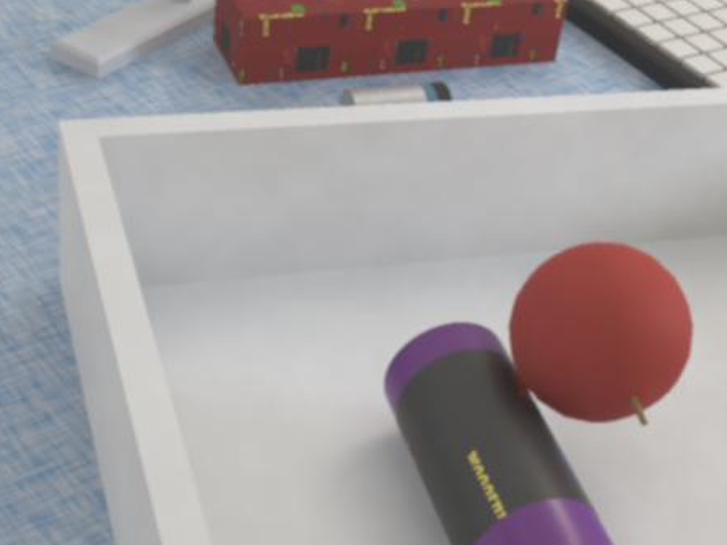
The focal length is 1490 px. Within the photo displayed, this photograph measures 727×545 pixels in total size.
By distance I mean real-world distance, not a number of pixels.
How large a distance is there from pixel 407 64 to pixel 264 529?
0.335 metres

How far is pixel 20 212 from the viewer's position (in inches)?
25.17

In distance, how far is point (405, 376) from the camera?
1.710ft

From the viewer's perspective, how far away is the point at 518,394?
19.87 inches

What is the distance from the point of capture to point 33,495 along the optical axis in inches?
20.11

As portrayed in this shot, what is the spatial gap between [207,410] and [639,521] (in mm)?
161

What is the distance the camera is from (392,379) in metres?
0.528

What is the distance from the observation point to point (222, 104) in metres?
0.729

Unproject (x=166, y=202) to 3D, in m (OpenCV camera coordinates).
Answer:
(-0.076, -0.027, 0.581)

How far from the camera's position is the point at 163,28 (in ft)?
2.496

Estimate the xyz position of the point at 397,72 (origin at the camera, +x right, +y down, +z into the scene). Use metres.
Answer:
(0.018, -0.104, 0.772)

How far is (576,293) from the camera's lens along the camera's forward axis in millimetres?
488

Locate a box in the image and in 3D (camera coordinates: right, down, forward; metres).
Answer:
[384, 21], at (0.011, -0.127, 0.751)
